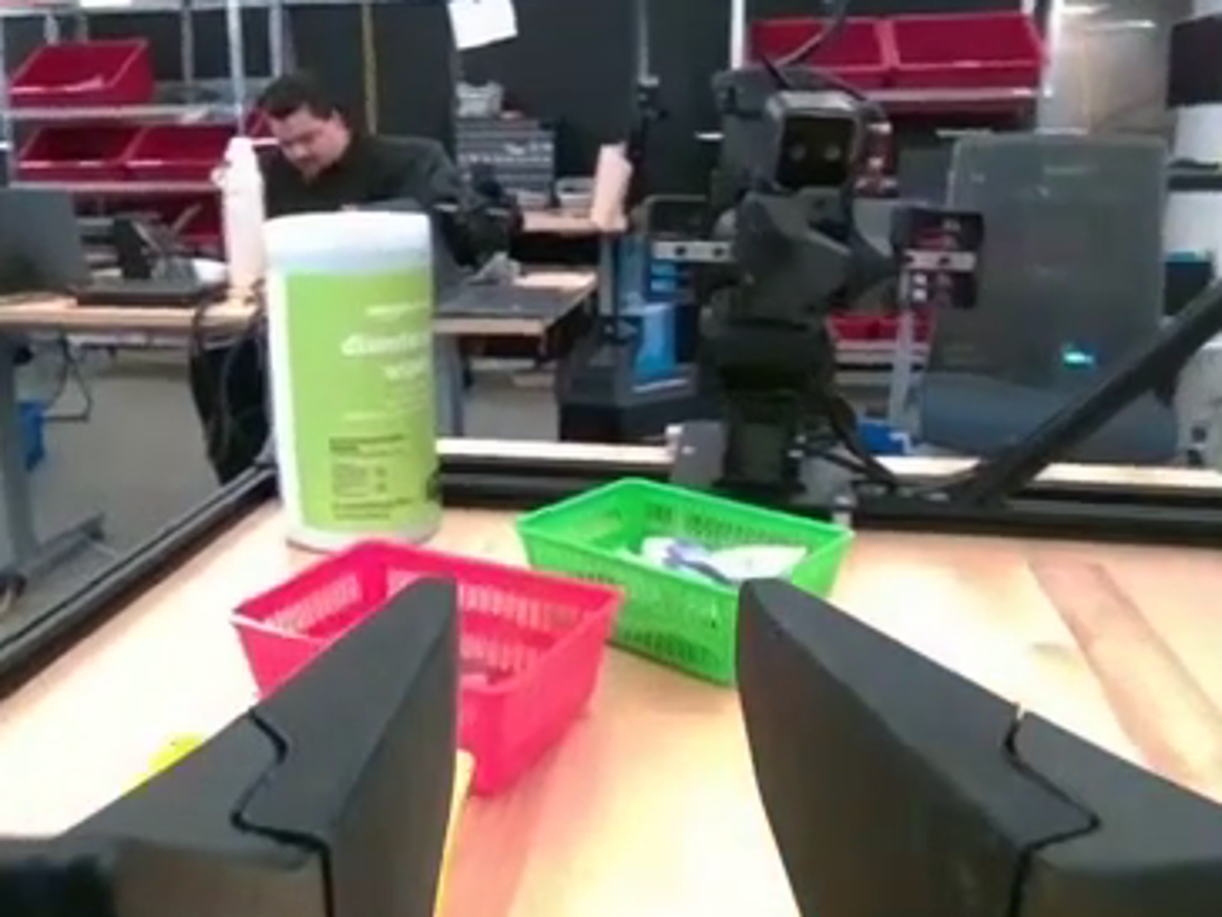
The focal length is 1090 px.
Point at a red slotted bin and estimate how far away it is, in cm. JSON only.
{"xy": [978, 48], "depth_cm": 378.8}
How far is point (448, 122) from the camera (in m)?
4.402
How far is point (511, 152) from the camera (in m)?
3.999
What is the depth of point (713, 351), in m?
0.723
